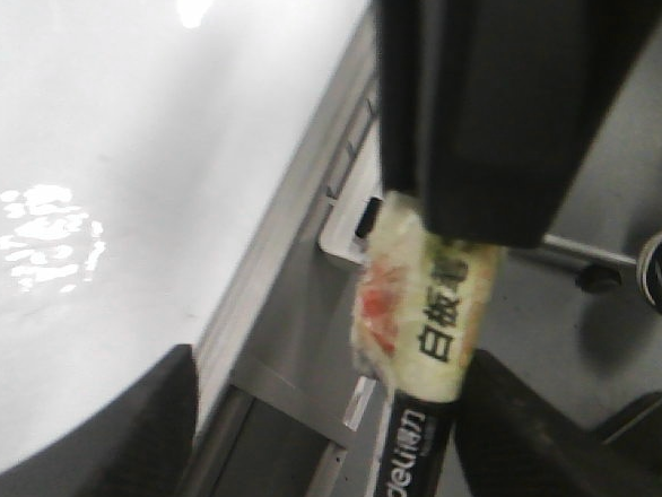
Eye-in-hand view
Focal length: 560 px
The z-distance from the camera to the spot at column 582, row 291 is 1112 mm.
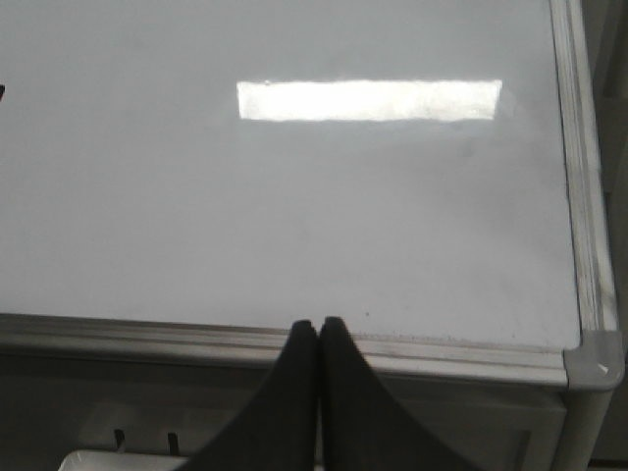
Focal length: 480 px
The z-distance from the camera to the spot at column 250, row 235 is 288 mm.
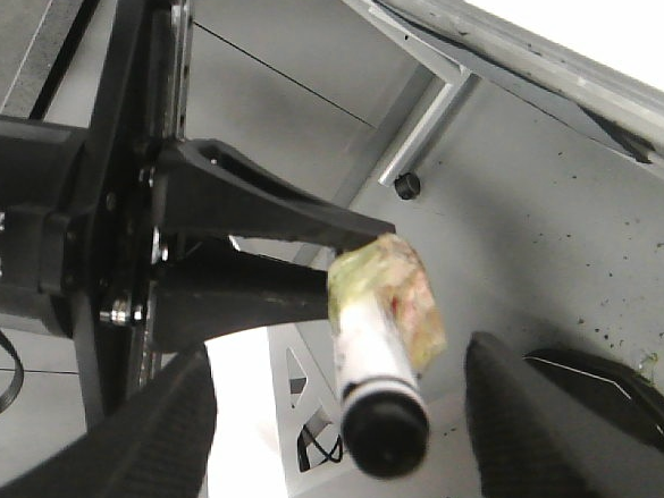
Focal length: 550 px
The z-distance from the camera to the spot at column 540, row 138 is 1116 mm.
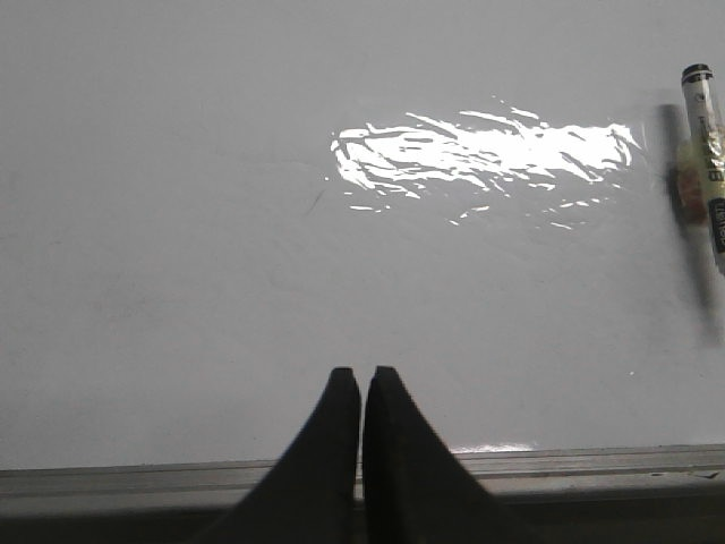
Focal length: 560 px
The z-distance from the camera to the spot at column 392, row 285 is 268 mm.
